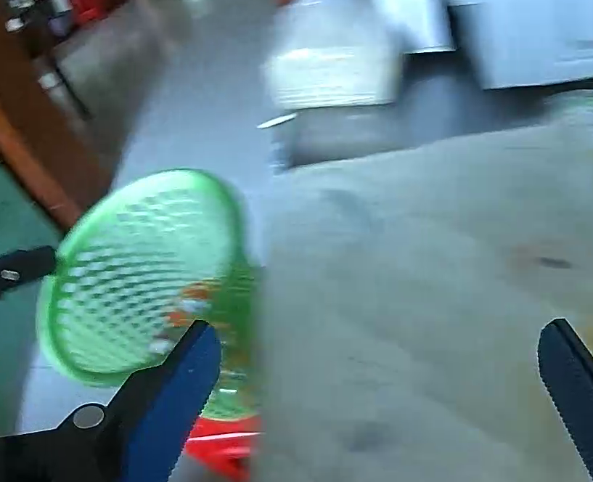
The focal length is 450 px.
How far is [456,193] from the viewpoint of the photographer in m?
0.267

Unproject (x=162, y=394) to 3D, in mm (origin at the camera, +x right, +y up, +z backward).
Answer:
(-28, -31, -85)

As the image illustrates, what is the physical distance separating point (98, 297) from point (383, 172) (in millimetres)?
409

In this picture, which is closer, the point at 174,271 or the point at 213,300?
the point at 213,300

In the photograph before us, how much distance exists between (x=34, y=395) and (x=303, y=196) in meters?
1.501

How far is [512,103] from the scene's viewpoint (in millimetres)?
305

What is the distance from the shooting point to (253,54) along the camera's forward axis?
2238 millimetres

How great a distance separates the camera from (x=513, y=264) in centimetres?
22.3

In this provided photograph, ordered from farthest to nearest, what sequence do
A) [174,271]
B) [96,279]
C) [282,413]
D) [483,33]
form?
1. [174,271]
2. [96,279]
3. [483,33]
4. [282,413]

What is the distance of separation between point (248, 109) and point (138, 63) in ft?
4.788

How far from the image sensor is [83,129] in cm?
244.1

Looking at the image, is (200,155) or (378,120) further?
(200,155)

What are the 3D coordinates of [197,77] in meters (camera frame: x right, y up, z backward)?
(-0.570, 0.876, -2.301)

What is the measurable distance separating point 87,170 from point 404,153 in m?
1.726

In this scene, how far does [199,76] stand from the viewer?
2288mm

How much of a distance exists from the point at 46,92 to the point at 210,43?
1341 millimetres

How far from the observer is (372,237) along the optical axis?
10.54 inches

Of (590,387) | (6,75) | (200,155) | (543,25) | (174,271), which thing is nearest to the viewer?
(590,387)

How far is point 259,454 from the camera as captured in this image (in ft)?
0.704

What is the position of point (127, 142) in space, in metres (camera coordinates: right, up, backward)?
(-0.867, 0.472, -2.110)

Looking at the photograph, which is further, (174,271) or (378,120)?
(174,271)

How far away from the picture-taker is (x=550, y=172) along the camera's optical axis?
250 mm

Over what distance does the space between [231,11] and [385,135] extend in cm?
300.6
